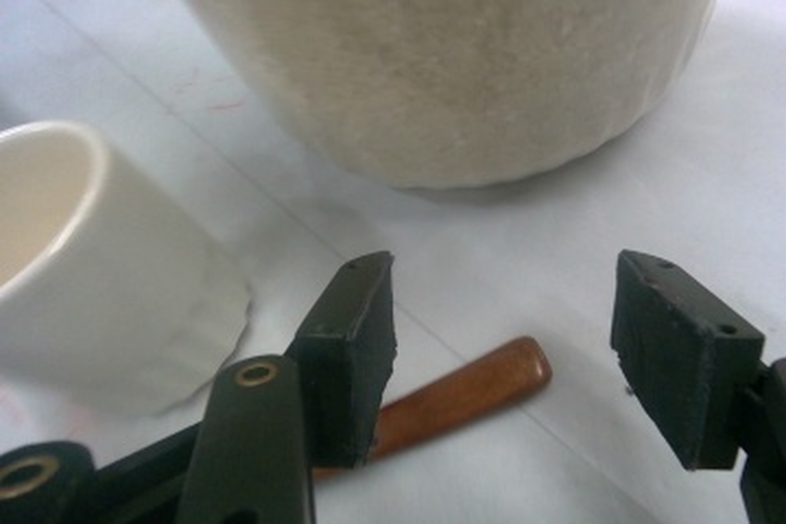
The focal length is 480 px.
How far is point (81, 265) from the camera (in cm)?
10.3
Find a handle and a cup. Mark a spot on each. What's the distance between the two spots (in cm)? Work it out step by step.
Handle: at (470, 394), depth ≈ 13.0 cm
Cup: at (99, 263), depth ≈ 10.7 cm
Gap across the image ≈ 9.2 cm
Depth gap = 13.0 − 10.7 = 2.3 cm
Distance = √(gap across the image² + depth gap²) = √(9.2² + 2.3²) = 9.5 cm
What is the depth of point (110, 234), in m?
0.108
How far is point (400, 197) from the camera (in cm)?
18.0
